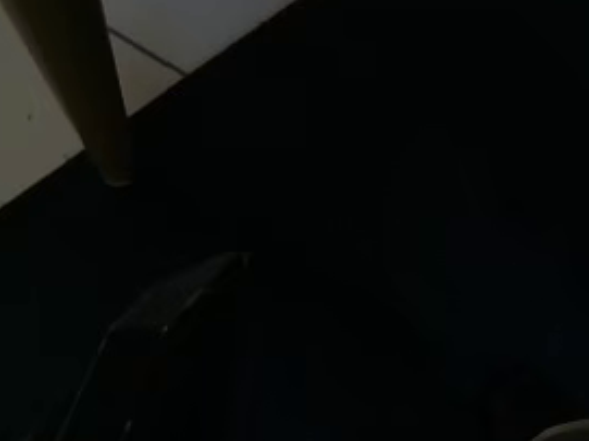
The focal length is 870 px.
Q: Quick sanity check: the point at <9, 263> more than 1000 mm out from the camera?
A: no
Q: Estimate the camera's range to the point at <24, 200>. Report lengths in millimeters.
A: 735 mm
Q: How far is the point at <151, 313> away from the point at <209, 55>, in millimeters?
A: 657 mm
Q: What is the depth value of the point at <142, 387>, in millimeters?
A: 81 mm
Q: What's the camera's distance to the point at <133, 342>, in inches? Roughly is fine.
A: 3 in
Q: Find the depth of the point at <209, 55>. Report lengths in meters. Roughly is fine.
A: 0.73 m
